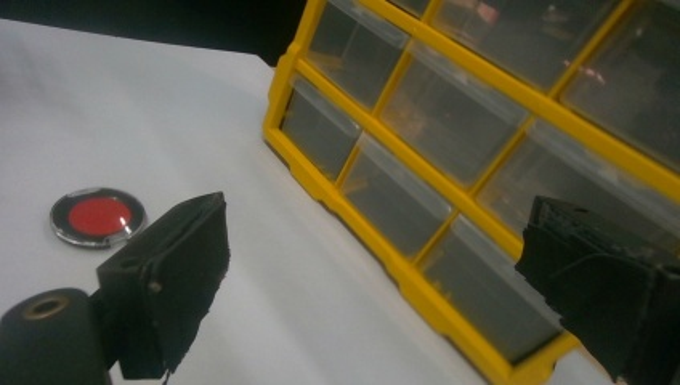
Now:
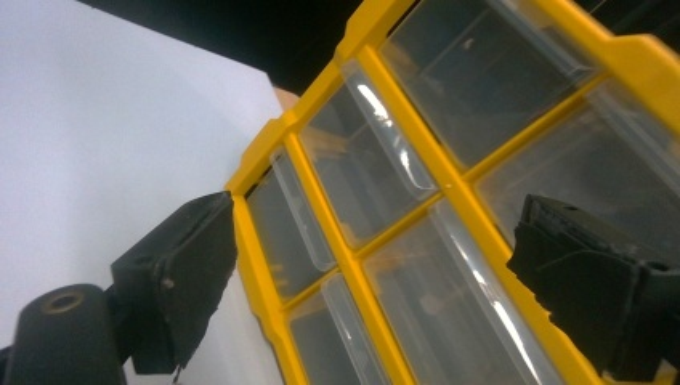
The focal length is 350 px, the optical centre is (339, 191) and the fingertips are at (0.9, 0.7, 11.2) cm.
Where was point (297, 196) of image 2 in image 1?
[319, 99]
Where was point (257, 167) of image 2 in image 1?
[282, 96]
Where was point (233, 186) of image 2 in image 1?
[268, 123]
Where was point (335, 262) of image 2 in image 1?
[359, 124]
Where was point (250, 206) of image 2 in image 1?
[287, 134]
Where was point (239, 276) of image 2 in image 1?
[294, 180]
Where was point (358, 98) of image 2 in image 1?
[340, 5]
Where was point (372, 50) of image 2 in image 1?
out of view
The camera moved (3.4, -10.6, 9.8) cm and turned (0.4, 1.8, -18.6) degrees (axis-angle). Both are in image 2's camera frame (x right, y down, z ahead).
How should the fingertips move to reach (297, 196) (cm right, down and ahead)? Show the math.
In image 1: (319, 99)
Lens distortion: small
Without the rotation = (319, 99) rotated by (-0.4, -1.8, 18.6) degrees = (338, 98)
Disparity in y = 98 - 196 = -98 px
Pixels from centre = 98 - 191 = -93 px
Depth = (focal length * move down - pixels from centre * move ahead) / disparity = (350 * (-10.6) - (-93) * 9.8) / (-98) = (-3710 - (-911.4)) / (-98) = -2798.6 / (-98) = 28.6 cm
Right of the camera = (x - centre x) * depth / focal length = (297 - 339) * 28.6 / 350 = -3.4 cm
Down from the camera = (y - centre y) * depth / focal length = (196 - 191) * 28.6 / 350 = 0.4 cm
From the fingertips = (right, down, depth) - fingertips = (-3.4, 0.4, 28.6) - (0.9, 0.7, 11.2) = (-4.3, -0.3, 17.4) cm
Between the fingers? no
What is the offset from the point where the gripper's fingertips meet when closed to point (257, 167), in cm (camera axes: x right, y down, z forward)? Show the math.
In image 1: (282, 96)
Lens distortion: small
Without the rotation = (282, 96) rotated by (-0.4, -1.8, 18.6) degrees = (304, 83)
Disparity in y = 83 - 167 = -84 px
Pixels from centre = 83 - 191 = -108 px
Depth = (focal length * move down - pixels from centre * move ahead) / disparity = (350 * (-10.6) - (-108) * 9.8) / (-84) = (-3710 - (-1058.4)) / (-84) = -2651.6 / (-84) = 31.6 cm
Right of the camera = (x - centre x) * depth / focal length = (257 - 339) * 31.6 / 350 = -7.4 cm
Down from the camera = (y - centre y) * depth / focal length = (167 - 191) * 31.6 / 350 = -2.2 cm
From the fingertips = (right, down, depth) - fingertips = (-7.4, -2.2, 31.6) - (0.9, 0.7, 11.2) = (-8.3, -2.9, 20.4) cm
Between the fingers? no
